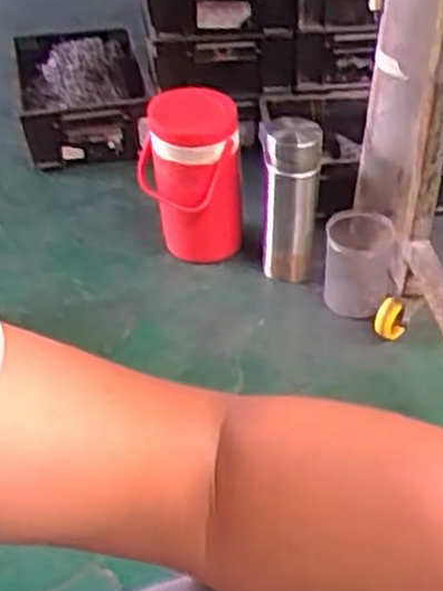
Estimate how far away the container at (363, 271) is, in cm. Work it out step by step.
Opposite edges: (360, 211), (357, 319)
Real span: about 16.7 cm
Span in pixels = sqrt((360 - 357)^2 + (319 - 211)^2) = 108 px
Focal length: about 790 px
Depth = focal length * real span / span in pixels = 790 * 16.7 / 108 = 122.2 cm
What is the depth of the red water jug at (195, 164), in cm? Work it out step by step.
Opposite edges: (189, 86), (188, 262)
Real span: about 27.0 cm
Span in pixels = sqrt((189 - 188)^2 + (262 - 86)^2) = 176 px
Depth = focal length * real span / span in pixels = 790 * 27.0 / 176 = 121.2 cm
